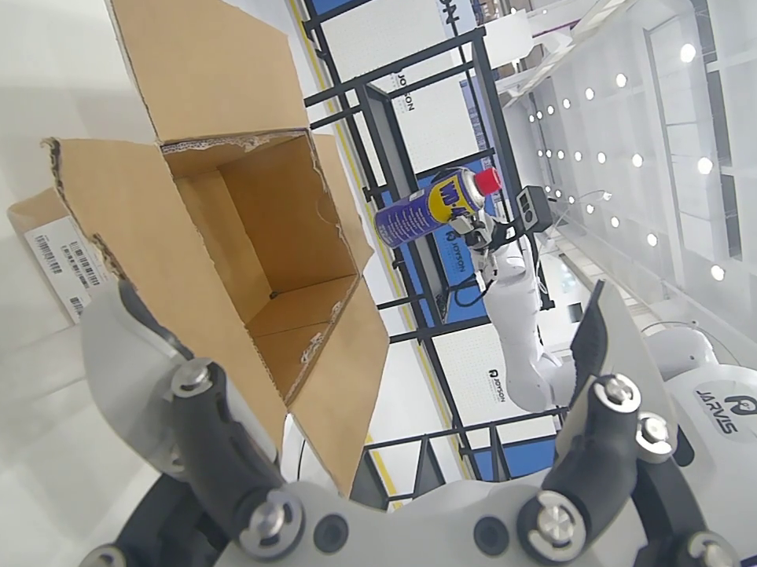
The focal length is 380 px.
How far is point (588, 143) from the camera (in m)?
5.88
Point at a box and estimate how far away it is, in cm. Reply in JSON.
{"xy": [234, 228], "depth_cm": 55.7}
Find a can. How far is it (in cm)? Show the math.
Pixel: (457, 194)
Edge pixels: (376, 230), (499, 175)
Apparent size = sqrt((499 - 376)**2 + (230 - 175)**2) = 135 px
True size ~ 19.5 cm
Distance = focal length * true size / apparent size = 380 * 19.5 / 135 = 54.9 cm
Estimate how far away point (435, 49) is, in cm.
95.7
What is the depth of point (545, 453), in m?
3.47
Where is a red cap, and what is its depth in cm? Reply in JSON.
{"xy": [489, 183], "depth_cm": 51.6}
